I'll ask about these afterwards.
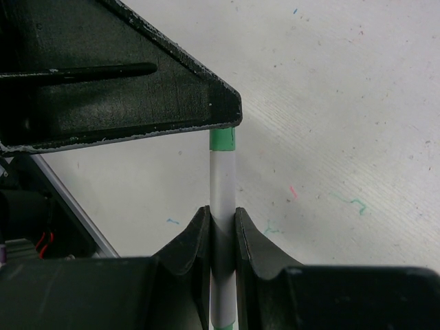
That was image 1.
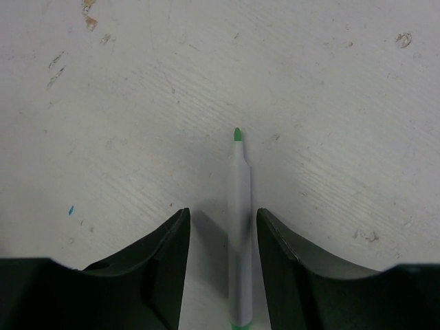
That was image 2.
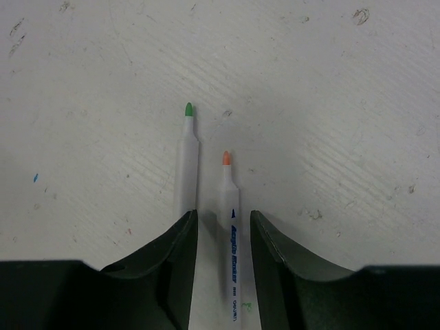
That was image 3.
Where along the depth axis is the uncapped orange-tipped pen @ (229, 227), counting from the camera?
I'd estimate 5.9 in.

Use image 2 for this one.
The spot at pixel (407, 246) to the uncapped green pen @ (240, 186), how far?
Somewhere around 3.7 in.

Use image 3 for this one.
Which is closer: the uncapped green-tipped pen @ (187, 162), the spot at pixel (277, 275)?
That's the spot at pixel (277, 275).

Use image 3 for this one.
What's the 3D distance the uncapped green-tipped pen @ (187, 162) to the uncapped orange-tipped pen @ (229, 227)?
It's about 1.7 in.

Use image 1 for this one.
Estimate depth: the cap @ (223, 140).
About 4.9 in from the camera.

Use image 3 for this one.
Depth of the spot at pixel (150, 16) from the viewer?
Roughly 6.0 in from the viewpoint.

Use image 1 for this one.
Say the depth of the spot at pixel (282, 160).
10.9 in from the camera.

